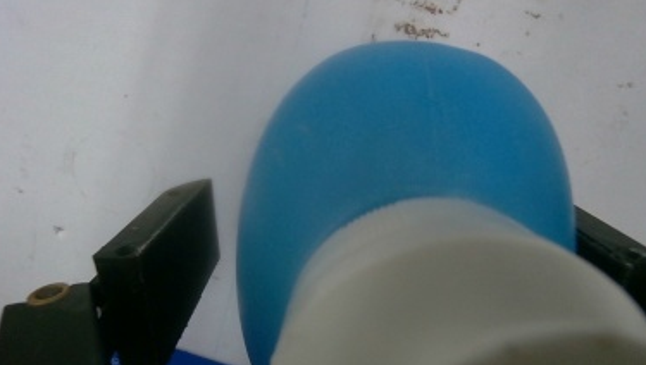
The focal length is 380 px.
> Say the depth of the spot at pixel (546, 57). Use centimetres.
Somewhere near 20.1 centimetres.
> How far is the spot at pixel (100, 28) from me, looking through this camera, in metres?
Depth: 0.204 metres.
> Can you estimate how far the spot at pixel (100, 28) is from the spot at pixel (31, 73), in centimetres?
The distance is about 4.9 centimetres.
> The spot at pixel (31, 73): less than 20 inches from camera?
yes
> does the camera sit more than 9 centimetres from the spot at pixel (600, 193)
yes
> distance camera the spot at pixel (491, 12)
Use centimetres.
Estimated at 19.7 centimetres.
